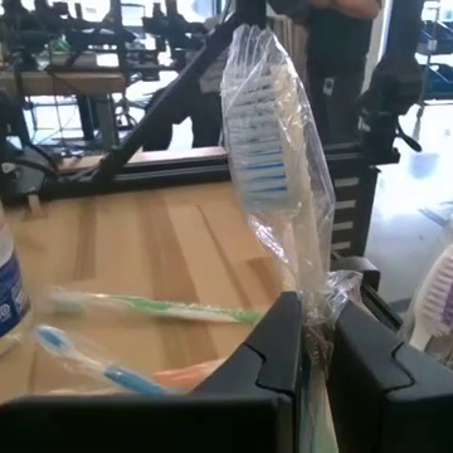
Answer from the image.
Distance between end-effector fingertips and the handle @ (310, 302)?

15 mm

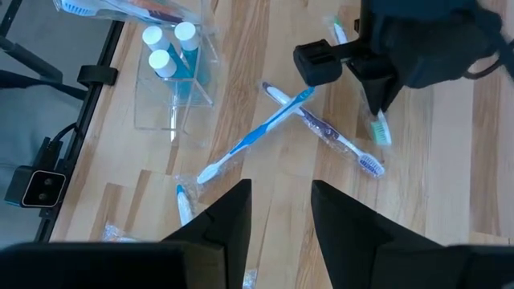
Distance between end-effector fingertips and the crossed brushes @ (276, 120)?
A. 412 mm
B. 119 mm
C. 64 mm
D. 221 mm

D

